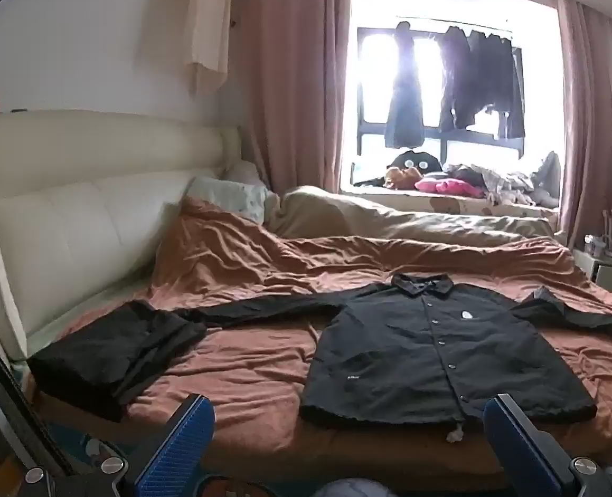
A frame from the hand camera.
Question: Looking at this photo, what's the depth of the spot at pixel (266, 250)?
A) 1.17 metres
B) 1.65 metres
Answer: A) 1.17 metres

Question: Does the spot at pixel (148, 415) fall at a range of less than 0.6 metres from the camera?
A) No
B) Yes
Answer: B) Yes

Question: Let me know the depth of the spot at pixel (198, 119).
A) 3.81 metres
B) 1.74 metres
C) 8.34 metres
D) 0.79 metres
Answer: B) 1.74 metres

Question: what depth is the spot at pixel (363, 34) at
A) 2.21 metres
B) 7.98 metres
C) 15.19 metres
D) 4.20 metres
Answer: A) 2.21 metres

